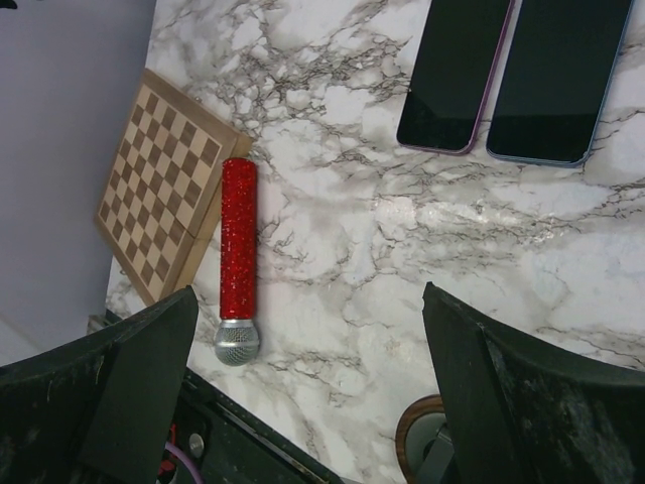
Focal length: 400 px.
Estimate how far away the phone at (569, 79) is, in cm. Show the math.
Physical span ~ 7.2 cm
Endpoints: (507, 63), (607, 90)
Apparent span = sqrt((607 - 507)**2 + (90 - 63)**2) = 104 px
Distance from the camera = focal length * physical span / apparent span = 400 * 7.2 / 104 = 27.7 cm
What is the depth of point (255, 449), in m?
0.46
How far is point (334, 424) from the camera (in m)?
0.39
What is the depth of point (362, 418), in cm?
37.0
